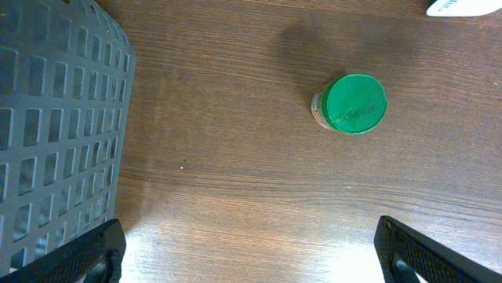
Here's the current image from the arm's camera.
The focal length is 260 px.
<question>If the green lid at (x=354, y=101) were slid sideways to the farther side edge of the photo, which edge would it reach, left or right?</question>
<answer>Left.</answer>
<question>Does the green lid at (x=354, y=101) appear somewhere other than right of the photo's centre?</question>
<answer>No.</answer>
